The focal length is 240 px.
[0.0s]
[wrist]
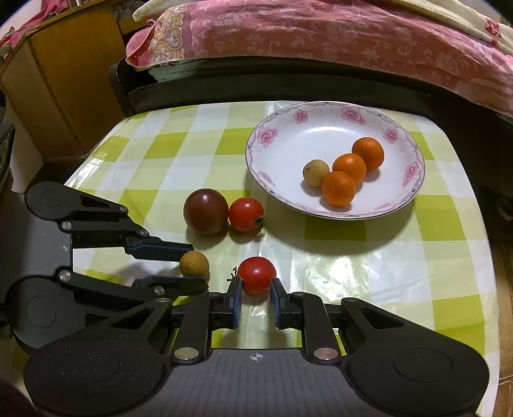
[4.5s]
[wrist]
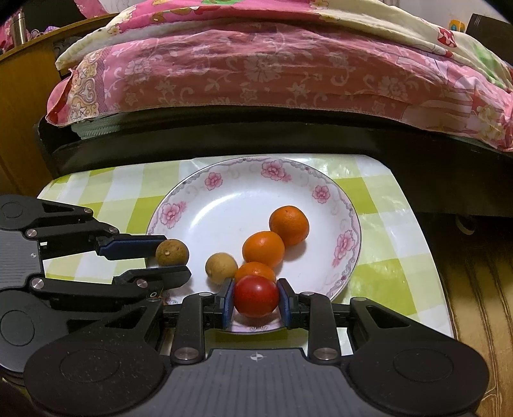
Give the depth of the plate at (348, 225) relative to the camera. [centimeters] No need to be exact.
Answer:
The estimated depth of the plate at (348, 225) from the camera is 19 centimeters.
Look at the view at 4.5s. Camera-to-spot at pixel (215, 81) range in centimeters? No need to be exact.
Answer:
The camera sees the spot at pixel (215, 81) at a depth of 24 centimeters.
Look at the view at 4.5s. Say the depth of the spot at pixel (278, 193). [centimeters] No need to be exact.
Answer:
Measured from the camera, the spot at pixel (278, 193) is 24 centimeters away.
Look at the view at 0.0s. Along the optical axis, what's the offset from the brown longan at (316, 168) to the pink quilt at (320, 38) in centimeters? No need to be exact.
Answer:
Compared with the brown longan at (316, 168), the pink quilt at (320, 38) is farther from the lens by 3 centimeters.
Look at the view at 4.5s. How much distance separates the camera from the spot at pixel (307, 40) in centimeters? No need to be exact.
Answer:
The spot at pixel (307, 40) appears at a camera distance of 21 centimeters.
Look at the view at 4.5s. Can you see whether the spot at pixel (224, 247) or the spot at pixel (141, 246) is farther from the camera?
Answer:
In terms of distance to the camera, between the spot at pixel (224, 247) and the spot at pixel (141, 246) the larger belongs to the spot at pixel (224, 247).
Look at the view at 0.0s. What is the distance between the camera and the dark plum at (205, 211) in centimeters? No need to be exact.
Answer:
The camera is separated from the dark plum at (205, 211) by 20 centimeters.
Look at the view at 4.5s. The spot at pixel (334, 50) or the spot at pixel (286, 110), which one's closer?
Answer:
Comparing how far the spot at pixel (286, 110) and the spot at pixel (334, 50) are from the camera, the nearer is the spot at pixel (334, 50).
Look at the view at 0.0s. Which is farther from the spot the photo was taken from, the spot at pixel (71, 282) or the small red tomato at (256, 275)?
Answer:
Out of the spot at pixel (71, 282) and the small red tomato at (256, 275), the one further from the camera is the small red tomato at (256, 275).
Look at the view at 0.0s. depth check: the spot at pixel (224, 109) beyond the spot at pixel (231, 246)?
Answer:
Yes
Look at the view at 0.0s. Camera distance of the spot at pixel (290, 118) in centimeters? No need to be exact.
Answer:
The z-distance from the camera to the spot at pixel (290, 118) is 26 centimeters.
